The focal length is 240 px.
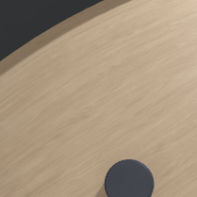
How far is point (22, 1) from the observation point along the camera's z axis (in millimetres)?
568

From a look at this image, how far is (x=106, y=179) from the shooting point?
1.245ft

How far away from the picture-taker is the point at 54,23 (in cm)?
68.8

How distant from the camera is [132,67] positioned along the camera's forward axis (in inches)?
19.62

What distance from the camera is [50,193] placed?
1.390 ft

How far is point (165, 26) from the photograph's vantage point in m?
0.530

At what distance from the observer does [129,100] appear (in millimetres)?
467

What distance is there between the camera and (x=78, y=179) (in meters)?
0.423
